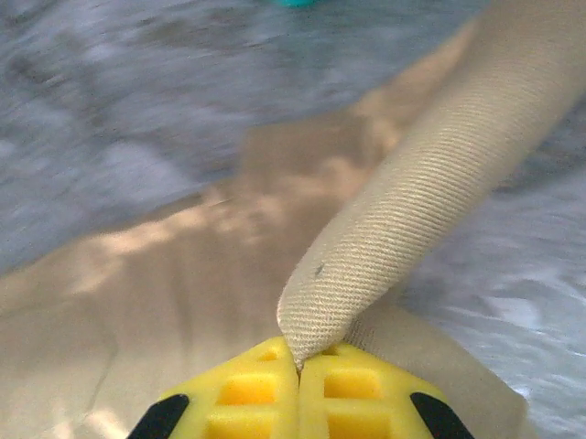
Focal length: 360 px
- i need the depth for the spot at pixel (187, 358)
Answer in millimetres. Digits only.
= 311
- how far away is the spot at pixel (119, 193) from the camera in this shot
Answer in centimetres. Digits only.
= 33.6
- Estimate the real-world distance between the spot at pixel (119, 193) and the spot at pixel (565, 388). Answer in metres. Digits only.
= 0.390
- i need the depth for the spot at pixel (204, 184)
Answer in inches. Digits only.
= 12.3
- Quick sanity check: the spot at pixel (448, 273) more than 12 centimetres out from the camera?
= Yes.
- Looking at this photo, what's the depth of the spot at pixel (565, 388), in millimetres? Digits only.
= 244
